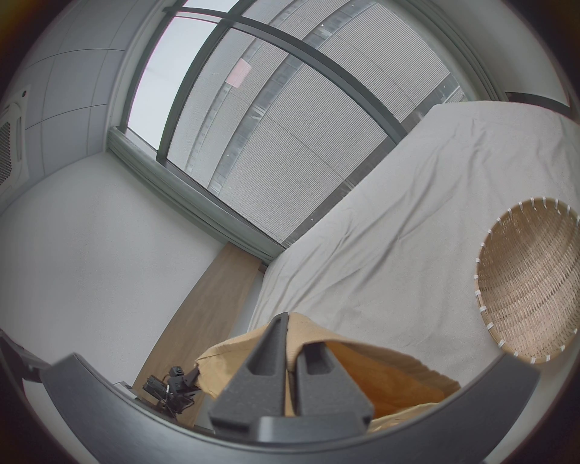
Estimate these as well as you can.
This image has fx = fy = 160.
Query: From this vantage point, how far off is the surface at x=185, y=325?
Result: 81.4cm
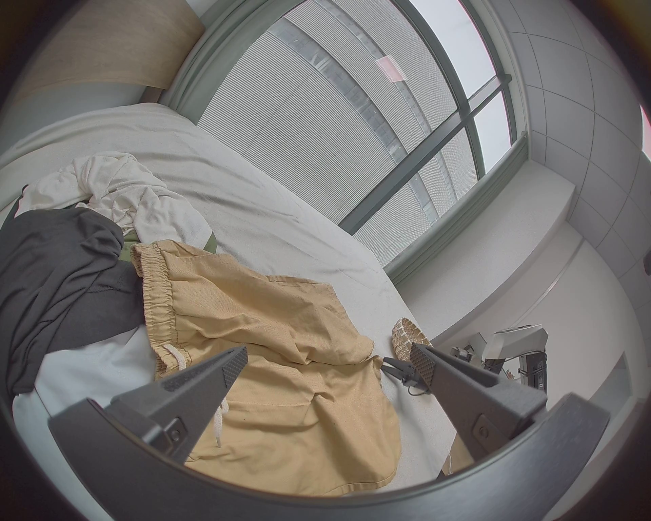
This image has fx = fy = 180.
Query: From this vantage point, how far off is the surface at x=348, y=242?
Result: 120.4cm
